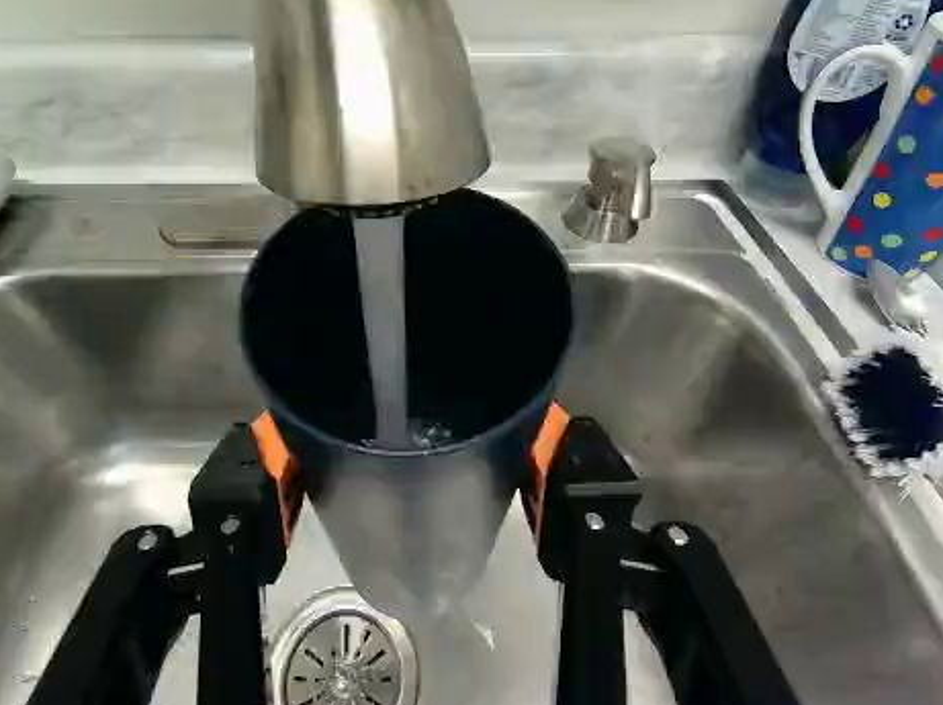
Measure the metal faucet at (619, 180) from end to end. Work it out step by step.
True span ≈ 6.8 cm
Edge pixels: (596, 239), (635, 142)
Span in the image = √((635 - 596)² + (239 - 142)²) = 105 px
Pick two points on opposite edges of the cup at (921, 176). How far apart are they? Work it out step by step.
True span ≈ 13.7 cm
Edge pixels: (921, 35), (921, 268)
Span in the image = 268 - 35 = 233 px
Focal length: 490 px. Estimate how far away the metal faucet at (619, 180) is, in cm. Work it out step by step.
Depth = focal length · true span / span in the image = 490 · 6.8 / 105 = 31.7 cm
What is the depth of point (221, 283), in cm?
33.9
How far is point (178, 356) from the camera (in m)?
0.38
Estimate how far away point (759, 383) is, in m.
0.28
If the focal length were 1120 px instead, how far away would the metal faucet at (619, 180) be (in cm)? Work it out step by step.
Depth = focal length · true span / span in the image = 1120 · 6.8 / 105 = 72.5 cm
